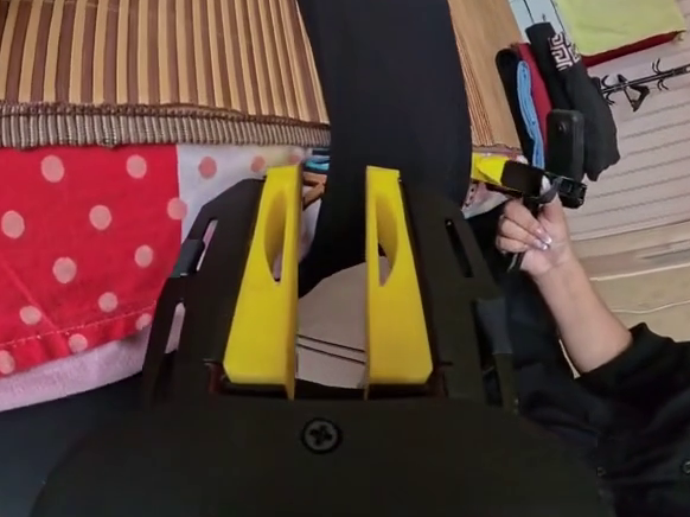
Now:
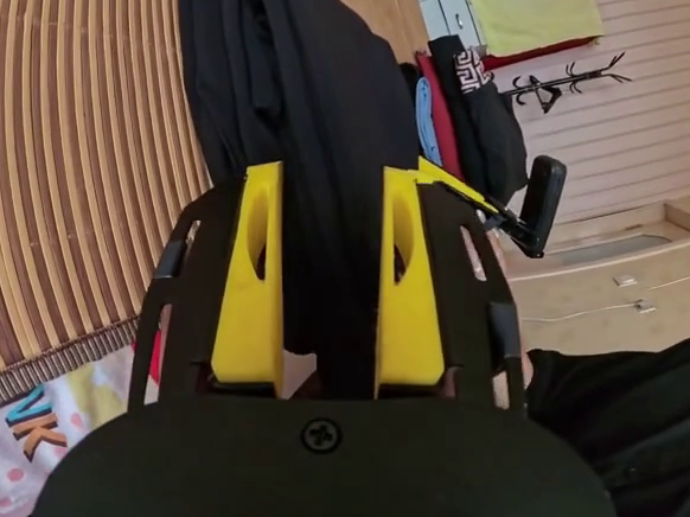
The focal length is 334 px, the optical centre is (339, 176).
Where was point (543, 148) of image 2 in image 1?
[634, 149]
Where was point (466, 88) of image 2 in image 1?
[561, 66]
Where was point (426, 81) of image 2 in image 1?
[525, 64]
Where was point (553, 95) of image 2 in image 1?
[641, 93]
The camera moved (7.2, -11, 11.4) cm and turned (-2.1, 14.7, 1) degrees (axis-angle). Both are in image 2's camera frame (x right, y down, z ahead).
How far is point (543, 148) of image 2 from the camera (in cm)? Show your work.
Same point in image 1: (634, 149)
Lens distortion: too large to triangulate
Depth ≈ 245.2 cm
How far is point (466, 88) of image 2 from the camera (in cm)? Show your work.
Same point in image 1: (561, 66)
Lens distortion: too large to triangulate
Depth ≈ 67.3 cm
